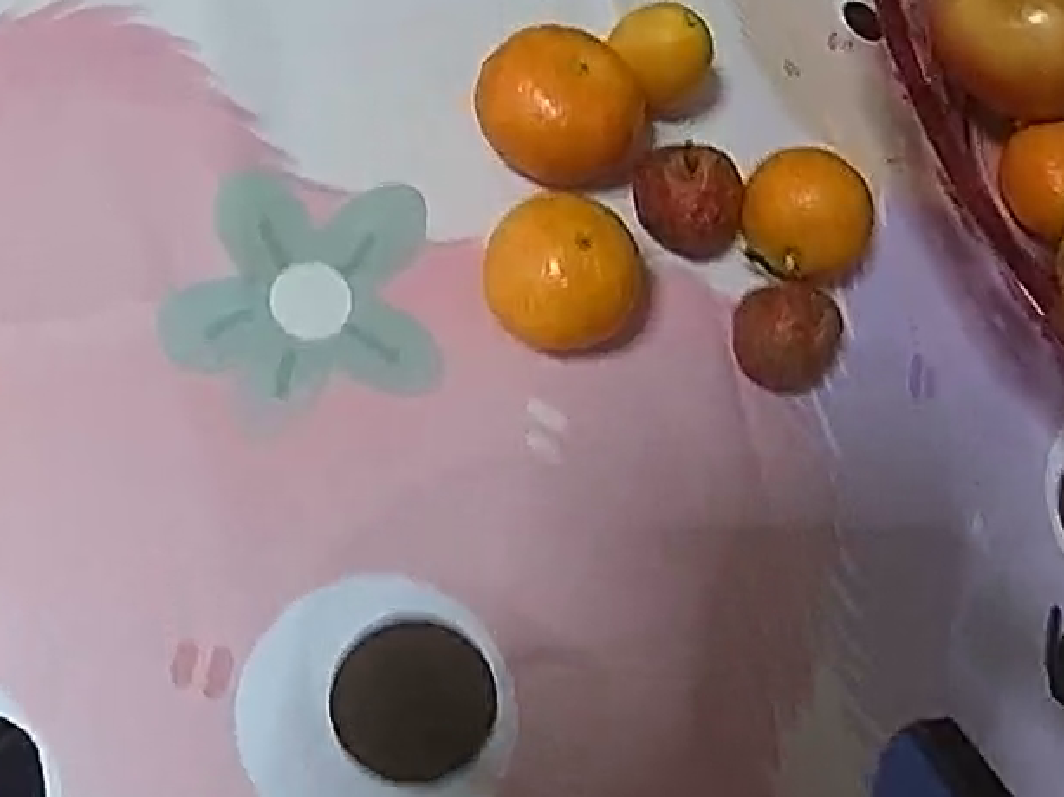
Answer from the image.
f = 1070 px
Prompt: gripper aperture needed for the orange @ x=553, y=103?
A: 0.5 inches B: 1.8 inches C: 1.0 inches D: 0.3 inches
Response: B

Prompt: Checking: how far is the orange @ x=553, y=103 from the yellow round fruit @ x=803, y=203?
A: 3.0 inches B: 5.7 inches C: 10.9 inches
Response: A

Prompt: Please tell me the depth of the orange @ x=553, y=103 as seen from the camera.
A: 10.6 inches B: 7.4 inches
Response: A

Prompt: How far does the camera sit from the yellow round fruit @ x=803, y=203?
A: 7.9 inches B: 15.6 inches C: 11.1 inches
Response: C

